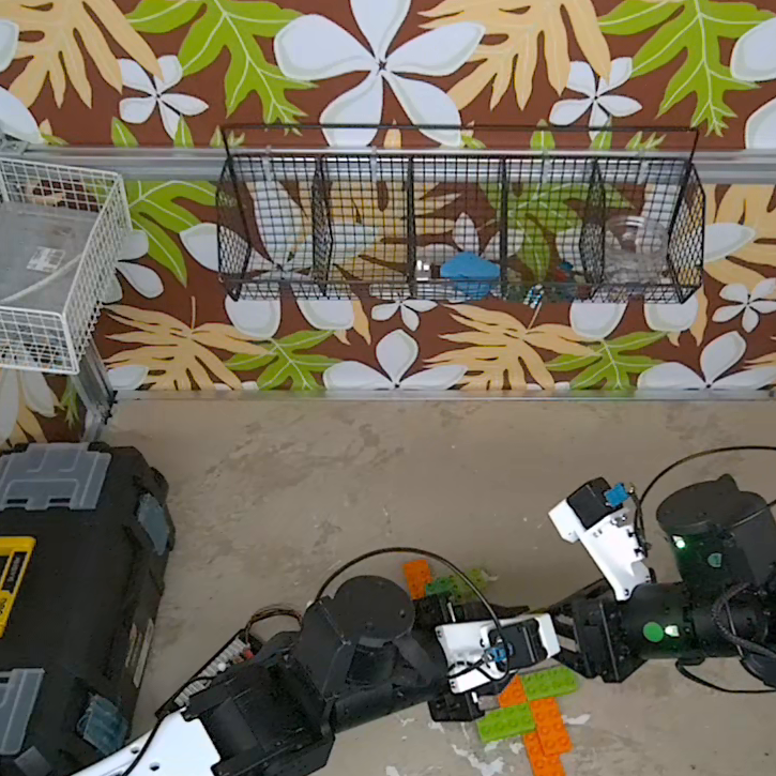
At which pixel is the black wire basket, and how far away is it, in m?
(572, 214), 0.988 m
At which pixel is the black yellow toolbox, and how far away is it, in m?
(20, 672), 0.751 m
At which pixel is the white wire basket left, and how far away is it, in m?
(6, 264), 0.867 m
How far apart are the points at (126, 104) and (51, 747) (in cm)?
70.7
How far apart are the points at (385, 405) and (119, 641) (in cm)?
55.2
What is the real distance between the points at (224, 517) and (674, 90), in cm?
77.9
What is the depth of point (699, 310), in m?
1.157
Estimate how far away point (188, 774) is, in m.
0.488
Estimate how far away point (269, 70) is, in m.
0.878
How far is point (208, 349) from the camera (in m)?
1.206
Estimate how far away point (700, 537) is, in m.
0.510
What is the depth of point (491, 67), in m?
0.880
